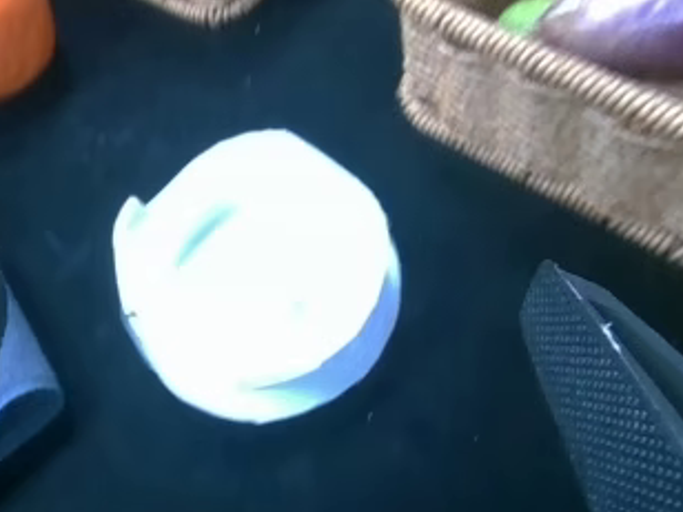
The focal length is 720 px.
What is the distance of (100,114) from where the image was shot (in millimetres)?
342

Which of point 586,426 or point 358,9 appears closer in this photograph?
point 586,426

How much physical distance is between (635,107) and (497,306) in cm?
8.2

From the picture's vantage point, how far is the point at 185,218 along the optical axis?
26.5cm

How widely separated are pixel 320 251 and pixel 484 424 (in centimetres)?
8.1

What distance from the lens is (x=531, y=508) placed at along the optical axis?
0.24 m

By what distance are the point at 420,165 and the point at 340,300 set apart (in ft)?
0.27

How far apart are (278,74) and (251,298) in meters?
0.13

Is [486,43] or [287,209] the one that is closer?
[486,43]

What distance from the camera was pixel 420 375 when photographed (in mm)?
264

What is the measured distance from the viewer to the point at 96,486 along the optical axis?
26.0cm

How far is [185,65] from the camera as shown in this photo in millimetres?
347

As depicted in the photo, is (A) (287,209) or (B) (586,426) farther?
(A) (287,209)

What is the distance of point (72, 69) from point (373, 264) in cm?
20.8

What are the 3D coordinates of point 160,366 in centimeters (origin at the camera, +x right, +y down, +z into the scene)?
(-7.0, 4.3, 27.0)

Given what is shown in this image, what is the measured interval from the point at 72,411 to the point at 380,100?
183 mm

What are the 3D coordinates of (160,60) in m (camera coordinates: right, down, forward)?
(-0.089, -0.095, 0.350)

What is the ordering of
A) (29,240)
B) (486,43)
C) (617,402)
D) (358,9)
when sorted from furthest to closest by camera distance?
(358,9) → (29,240) → (486,43) → (617,402)

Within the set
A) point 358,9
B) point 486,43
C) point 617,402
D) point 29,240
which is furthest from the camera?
point 358,9

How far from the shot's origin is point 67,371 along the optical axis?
0.930ft

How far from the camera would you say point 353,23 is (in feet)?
1.12

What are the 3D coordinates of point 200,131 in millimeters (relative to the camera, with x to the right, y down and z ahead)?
(-65, -56, 327)

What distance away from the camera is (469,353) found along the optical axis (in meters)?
0.27
